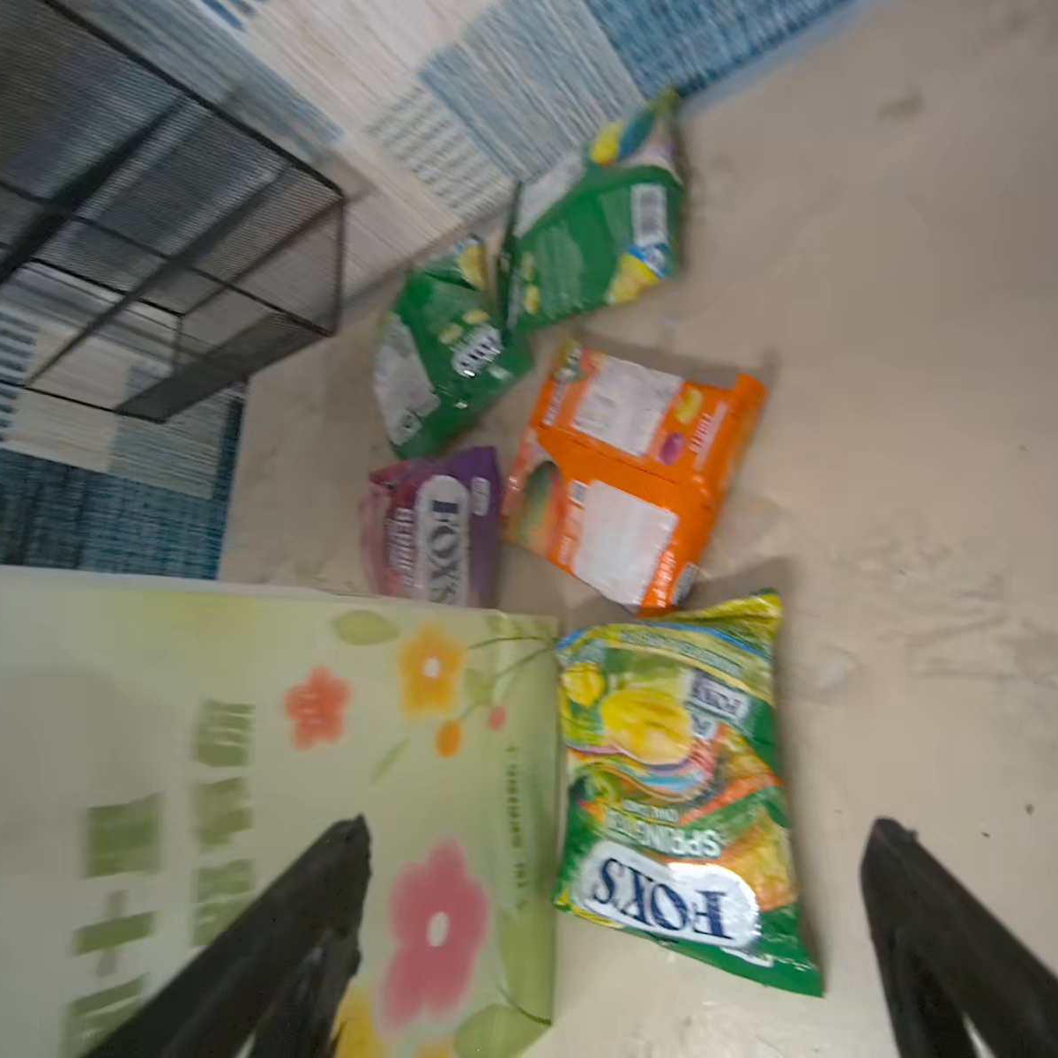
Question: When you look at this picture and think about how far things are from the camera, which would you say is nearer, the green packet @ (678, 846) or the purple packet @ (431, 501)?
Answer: The green packet.

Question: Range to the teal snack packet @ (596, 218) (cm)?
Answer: Approximately 38.6 centimetres.

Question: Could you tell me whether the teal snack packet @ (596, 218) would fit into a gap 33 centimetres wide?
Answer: Yes.

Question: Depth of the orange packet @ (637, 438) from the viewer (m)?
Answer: Approximately 0.337 metres.

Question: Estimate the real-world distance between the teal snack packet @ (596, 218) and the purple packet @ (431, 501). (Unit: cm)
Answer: Approximately 20.4 centimetres.

